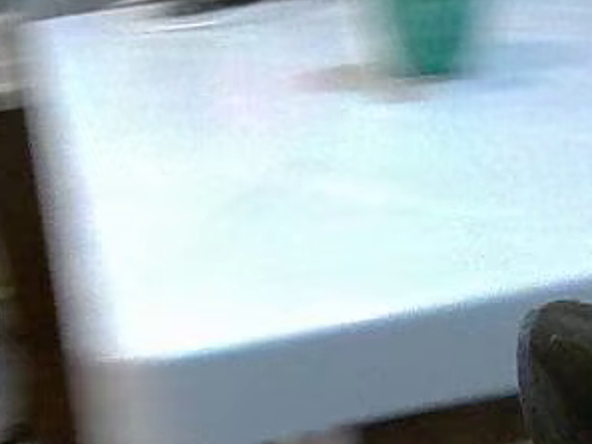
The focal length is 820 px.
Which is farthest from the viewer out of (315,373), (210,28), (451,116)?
(210,28)

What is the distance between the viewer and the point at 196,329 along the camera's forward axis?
251 millimetres

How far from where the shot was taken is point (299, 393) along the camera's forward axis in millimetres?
252

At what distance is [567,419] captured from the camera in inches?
3.61

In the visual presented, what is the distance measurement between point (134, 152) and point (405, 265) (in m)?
0.193

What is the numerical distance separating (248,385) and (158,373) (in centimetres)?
2.8

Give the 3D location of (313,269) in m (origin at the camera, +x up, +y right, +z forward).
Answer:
(-0.017, 0.006, 0.287)

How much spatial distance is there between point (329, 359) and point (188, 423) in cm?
4.8

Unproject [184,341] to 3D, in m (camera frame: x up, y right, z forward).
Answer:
(-0.037, -0.034, 0.245)

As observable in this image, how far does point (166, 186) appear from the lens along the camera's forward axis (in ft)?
1.226

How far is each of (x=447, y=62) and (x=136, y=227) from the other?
249mm

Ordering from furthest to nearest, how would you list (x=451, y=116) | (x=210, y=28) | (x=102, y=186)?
(x=210, y=28), (x=451, y=116), (x=102, y=186)

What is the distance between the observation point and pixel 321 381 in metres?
0.253

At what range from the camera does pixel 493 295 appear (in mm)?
265

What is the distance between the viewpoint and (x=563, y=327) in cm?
9.6

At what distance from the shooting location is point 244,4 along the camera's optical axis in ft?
2.787

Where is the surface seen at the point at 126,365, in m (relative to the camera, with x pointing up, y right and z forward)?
(-0.044, -0.052, 0.244)

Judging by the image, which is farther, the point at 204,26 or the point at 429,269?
the point at 204,26

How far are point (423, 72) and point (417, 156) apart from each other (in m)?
0.133

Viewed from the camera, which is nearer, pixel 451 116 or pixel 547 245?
pixel 547 245

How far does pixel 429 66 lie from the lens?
50.2 centimetres

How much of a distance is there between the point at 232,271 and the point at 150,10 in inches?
25.46

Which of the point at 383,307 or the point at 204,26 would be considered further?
the point at 204,26
